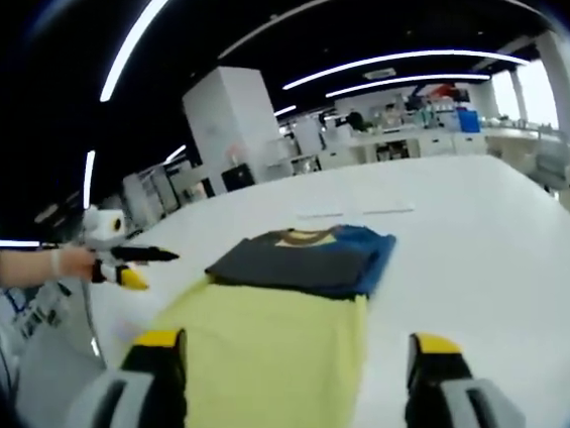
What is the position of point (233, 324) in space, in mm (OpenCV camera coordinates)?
(-71, 148, 253)

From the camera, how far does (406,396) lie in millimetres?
102

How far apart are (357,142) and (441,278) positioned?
2330 mm

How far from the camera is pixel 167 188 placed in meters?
5.456

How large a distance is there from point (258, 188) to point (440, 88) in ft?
19.807

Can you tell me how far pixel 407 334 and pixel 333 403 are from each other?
0.333 ft

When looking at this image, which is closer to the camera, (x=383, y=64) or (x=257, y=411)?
(x=257, y=411)

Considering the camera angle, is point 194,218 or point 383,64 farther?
point 383,64

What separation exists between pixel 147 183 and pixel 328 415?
21.551ft

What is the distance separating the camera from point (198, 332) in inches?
10.07

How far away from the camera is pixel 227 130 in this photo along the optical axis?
9.471ft

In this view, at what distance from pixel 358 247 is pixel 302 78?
5093mm

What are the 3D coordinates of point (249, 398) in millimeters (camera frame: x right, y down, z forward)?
(-37, 177, 147)

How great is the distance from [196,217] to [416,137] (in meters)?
2.153

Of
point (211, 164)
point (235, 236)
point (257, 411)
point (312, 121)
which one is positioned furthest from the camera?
point (211, 164)

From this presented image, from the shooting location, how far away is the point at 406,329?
169 mm

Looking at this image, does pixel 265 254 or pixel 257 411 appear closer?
pixel 257 411

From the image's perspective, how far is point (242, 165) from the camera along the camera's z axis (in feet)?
9.093

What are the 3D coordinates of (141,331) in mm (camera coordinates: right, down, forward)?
(-282, 217, 294)

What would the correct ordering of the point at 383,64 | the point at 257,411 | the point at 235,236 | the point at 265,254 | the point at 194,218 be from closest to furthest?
the point at 257,411 → the point at 265,254 → the point at 235,236 → the point at 194,218 → the point at 383,64

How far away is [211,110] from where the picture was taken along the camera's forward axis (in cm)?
290.0

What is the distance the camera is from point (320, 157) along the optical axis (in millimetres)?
2430

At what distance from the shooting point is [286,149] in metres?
2.760
